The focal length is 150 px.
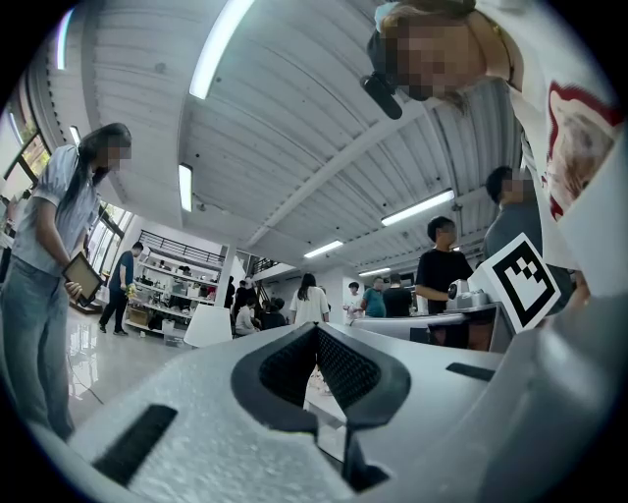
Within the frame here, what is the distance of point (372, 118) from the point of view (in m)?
1.300

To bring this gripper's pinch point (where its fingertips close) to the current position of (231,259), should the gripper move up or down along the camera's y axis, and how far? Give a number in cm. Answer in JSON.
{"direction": "down", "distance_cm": 20.6}

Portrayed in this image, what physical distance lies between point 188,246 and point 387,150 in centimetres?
667.4

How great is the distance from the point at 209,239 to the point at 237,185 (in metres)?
2.203

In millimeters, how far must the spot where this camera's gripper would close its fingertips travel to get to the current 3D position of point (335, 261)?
5124

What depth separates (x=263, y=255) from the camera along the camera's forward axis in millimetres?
4553

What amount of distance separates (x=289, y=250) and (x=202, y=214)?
2.660m

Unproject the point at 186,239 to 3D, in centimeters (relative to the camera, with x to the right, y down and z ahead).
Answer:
(-503.3, -44.9, 477.9)

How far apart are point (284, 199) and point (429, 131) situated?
2.513 meters

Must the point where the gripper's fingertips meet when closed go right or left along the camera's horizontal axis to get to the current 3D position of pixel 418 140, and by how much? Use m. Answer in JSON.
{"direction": "right", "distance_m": 1.341}

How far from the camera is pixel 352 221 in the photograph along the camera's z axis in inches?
124.22

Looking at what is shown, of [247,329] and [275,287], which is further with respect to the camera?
[275,287]

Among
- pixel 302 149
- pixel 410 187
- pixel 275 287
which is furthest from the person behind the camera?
pixel 275 287

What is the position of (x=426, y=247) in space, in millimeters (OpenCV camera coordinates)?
(3488, -110, 3994)

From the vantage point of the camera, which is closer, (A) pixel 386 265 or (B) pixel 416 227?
(B) pixel 416 227

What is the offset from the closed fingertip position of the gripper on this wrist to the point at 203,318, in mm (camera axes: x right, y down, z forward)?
(-474, 233, 395)

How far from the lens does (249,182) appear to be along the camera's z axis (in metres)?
2.266

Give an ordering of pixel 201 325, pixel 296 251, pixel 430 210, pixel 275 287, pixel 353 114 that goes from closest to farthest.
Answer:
pixel 201 325 → pixel 353 114 → pixel 430 210 → pixel 296 251 → pixel 275 287

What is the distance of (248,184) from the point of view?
2.309 m

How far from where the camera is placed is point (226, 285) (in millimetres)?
3510

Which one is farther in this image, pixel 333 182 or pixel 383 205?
pixel 383 205

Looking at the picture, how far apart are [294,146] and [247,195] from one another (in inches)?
52.45

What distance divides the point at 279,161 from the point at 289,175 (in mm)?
286

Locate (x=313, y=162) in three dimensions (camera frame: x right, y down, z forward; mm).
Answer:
(-16, -1261, 1940)

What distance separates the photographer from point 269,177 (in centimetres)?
219.1

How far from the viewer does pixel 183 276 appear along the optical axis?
8.780 feet

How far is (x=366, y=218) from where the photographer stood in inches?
118.93
